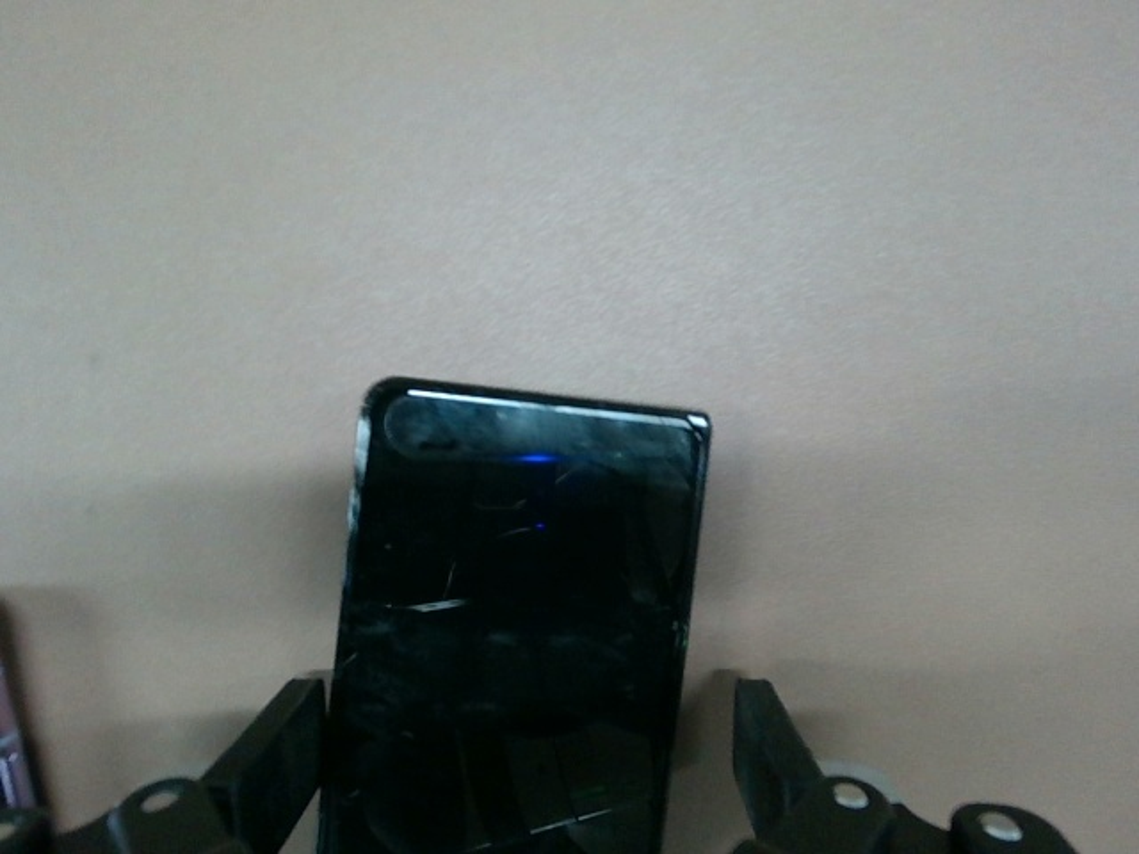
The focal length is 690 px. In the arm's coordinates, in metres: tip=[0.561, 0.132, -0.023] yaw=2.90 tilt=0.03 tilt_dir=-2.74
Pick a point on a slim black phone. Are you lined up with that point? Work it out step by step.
Slim black phone: at (516, 621)
Where the gripper would land: (531, 695)
Gap right in the picture ≈ -0.002 m
Gap up in the picture ≈ 0.027 m
Picture right, in the arm's axes = (cos(yaw), sin(yaw)) = (cos(2.90), sin(2.90)) = (-0.971, 0.239)
Picture up, in the arm's axes = (-sin(yaw), cos(yaw)) = (-0.239, -0.971)
Move = gap right × picture right + gap up × picture up = -0.002 × (-0.971, 0.239) + 0.027 × (-0.239, -0.971) = (-0.005, -0.027) m
New position = tip + move = (0.561, 0.132) + (-0.005, -0.027) = (0.556, 0.105) m
Length of the move = √((-0.005)² + (-0.027)²) = 0.027 m
Lined up (within 0.02 m)? 0.027 ≥ 0.02, so no
